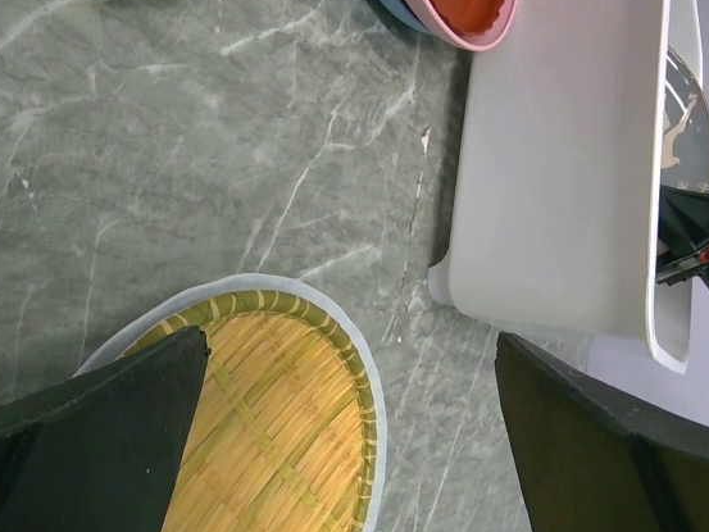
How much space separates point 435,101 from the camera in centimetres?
42.1

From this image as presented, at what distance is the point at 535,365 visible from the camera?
0.11 meters

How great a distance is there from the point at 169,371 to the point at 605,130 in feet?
1.05

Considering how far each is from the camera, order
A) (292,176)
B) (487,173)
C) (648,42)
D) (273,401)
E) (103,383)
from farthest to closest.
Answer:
(487,173)
(648,42)
(292,176)
(273,401)
(103,383)

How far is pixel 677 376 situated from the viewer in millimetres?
795

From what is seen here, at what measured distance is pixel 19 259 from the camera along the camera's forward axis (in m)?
0.19

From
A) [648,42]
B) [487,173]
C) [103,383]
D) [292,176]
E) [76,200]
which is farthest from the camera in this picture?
[487,173]

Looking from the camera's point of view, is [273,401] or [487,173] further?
[487,173]

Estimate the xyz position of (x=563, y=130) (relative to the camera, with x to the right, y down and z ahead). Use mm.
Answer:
(150, -97, 356)

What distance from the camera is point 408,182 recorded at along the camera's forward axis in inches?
15.32

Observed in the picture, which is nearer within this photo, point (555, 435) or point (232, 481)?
point (555, 435)

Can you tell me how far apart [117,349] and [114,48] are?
0.428 ft

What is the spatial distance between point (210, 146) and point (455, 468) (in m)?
0.36

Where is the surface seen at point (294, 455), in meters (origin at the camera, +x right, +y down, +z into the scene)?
(-0.029, 0.091, 0.240)

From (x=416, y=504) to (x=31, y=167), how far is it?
361mm

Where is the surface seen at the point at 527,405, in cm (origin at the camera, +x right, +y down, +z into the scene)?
(4.1, 3.3, 11.6)

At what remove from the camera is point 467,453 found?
1.565ft

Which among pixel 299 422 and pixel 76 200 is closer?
pixel 76 200

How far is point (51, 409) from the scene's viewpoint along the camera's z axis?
85 millimetres

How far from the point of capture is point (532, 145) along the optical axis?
0.37 metres

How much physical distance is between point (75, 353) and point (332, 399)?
118mm

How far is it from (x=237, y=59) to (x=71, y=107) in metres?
0.09

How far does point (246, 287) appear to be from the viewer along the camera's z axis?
0.659 feet
